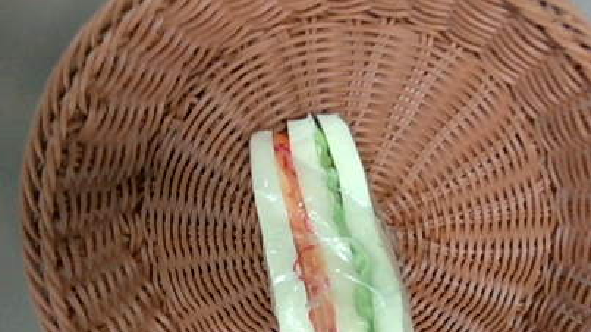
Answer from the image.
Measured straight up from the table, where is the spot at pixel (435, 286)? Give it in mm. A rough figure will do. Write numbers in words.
Sixteen millimetres.
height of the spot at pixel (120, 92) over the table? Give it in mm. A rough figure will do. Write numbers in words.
Thirty-eight millimetres.
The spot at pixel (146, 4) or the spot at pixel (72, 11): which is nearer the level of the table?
The spot at pixel (72, 11).
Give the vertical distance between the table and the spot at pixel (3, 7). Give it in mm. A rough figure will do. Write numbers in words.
Zero millimetres.
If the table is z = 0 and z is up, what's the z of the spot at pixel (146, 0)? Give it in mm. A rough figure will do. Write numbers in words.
Fifty-six millimetres.
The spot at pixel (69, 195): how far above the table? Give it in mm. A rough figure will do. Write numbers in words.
Forty-five millimetres.
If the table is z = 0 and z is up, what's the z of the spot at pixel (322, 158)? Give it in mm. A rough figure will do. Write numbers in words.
Forty-four millimetres.
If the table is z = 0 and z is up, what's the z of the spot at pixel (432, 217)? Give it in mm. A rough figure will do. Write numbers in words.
Sixteen millimetres.
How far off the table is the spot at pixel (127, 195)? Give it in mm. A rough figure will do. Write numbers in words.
Seventeen millimetres.
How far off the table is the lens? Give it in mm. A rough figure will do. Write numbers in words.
Two hundred ninety-seven millimetres.
